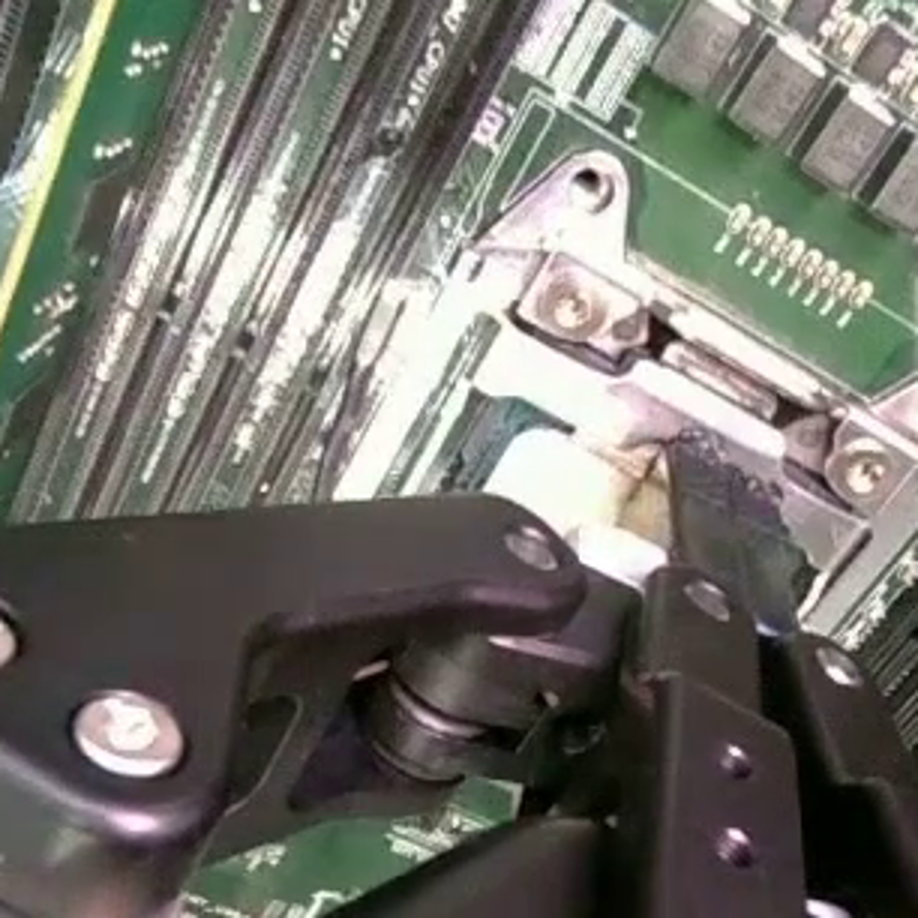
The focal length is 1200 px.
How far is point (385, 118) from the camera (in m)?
0.142
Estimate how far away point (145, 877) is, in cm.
6.8
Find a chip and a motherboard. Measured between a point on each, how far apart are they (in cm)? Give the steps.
Chip: at (859, 124), depth ≈ 13.8 cm
Motherboard: at (79, 205), depth ≈ 12.7 cm
Offset across the image ≈ 8.7 cm
Depth offset = 13.8 - 12.7 = 1.1 cm
Straight-line distance = √(offset across the image² + depth offset²) = √(8.7² + 1.1²) = 8.8 cm
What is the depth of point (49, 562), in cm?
7.9
